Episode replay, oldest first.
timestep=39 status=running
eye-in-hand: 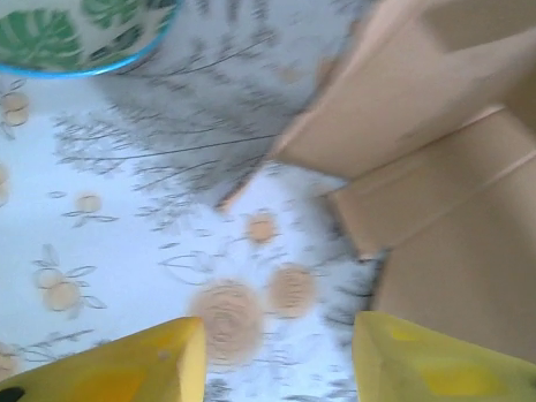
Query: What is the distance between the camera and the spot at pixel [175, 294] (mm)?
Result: approximately 221mm
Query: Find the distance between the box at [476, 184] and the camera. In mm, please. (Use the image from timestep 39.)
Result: approximately 347mm
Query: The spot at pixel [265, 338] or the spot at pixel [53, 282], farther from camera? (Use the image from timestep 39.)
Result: the spot at pixel [265, 338]
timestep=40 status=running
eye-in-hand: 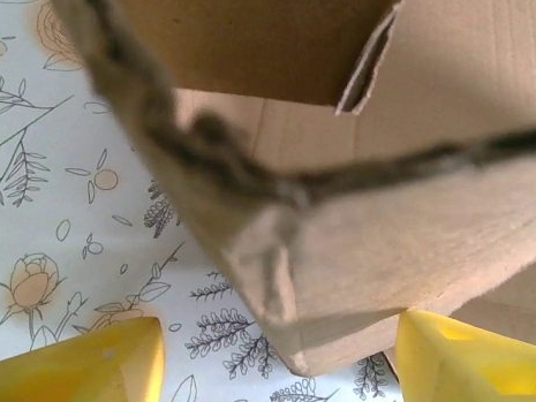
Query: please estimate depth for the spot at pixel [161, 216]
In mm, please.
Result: approximately 186mm
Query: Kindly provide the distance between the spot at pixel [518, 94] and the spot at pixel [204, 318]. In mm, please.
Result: approximately 232mm
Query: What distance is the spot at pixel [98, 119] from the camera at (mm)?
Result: approximately 192mm
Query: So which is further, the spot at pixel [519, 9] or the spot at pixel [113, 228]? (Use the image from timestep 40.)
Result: the spot at pixel [519, 9]
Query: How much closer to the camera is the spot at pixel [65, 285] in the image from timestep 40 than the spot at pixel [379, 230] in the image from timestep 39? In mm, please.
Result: 122mm
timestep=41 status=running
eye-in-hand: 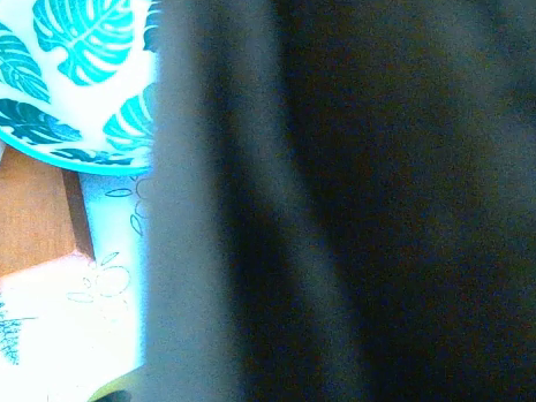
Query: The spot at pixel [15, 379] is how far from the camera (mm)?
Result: approximately 159mm
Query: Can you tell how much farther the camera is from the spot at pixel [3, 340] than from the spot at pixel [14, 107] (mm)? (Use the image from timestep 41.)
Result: approximately 25mm
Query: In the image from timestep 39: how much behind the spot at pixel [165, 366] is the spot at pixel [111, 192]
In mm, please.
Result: approximately 146mm
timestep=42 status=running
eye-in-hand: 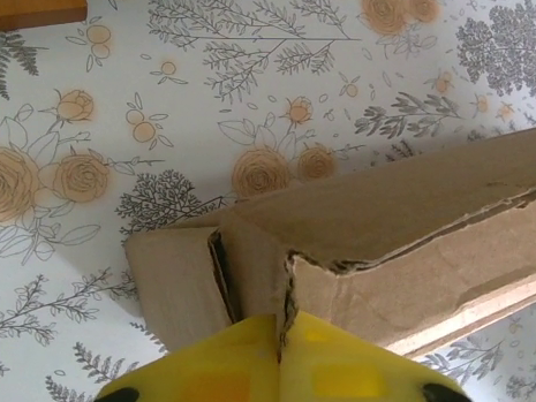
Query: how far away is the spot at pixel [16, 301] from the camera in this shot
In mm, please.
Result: approximately 229mm
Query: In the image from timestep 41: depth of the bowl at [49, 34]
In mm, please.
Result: approximately 170mm
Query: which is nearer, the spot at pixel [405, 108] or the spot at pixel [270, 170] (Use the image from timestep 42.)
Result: the spot at pixel [270, 170]
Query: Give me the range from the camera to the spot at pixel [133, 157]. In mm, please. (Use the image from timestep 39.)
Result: approximately 226mm
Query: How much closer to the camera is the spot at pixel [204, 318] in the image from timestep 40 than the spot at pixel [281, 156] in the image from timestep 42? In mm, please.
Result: 116mm
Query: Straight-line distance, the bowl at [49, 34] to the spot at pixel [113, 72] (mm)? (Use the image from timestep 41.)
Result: approximately 27mm
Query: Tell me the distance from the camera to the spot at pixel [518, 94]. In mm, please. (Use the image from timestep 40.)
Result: approximately 273mm
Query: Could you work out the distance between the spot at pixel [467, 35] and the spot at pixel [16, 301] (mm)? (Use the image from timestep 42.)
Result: approximately 384mm
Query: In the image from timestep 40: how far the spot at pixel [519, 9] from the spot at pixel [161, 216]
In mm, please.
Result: approximately 285mm
